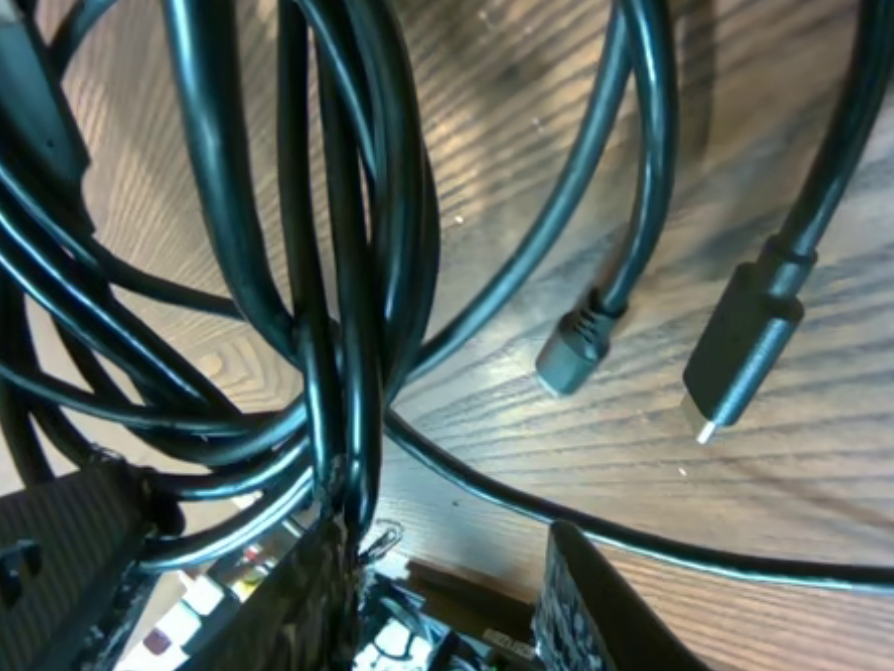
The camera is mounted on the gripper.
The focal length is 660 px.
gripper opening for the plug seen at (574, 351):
1.1 centimetres
